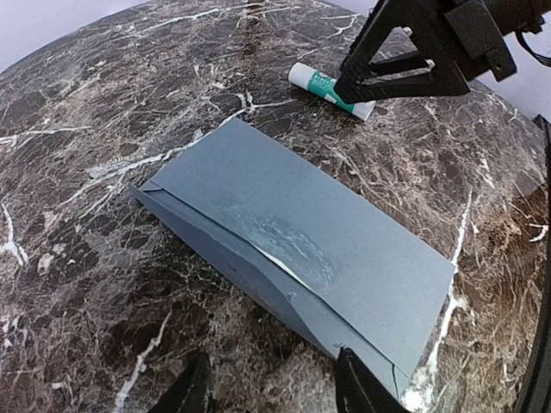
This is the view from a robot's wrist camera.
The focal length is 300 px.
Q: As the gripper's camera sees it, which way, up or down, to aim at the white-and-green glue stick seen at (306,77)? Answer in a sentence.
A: Head up to aim at the white-and-green glue stick seen at (306,77).
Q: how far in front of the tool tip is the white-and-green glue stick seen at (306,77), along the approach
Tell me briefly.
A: Around 0.236 m forward.
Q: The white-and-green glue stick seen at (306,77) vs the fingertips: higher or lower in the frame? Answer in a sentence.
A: In the frame, the white-and-green glue stick seen at (306,77) appears higher than the fingertips.
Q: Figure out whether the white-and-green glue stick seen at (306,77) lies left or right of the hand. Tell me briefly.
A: Right for the white-and-green glue stick seen at (306,77).
